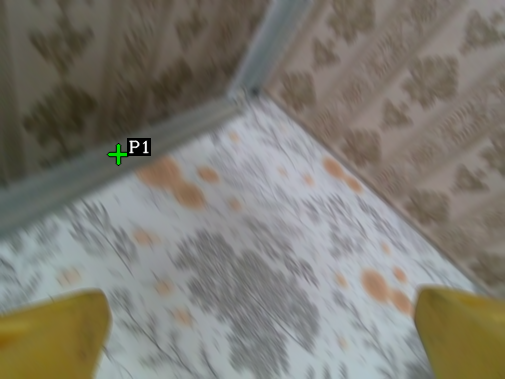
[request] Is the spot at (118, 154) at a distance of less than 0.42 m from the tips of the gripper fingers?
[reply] yes
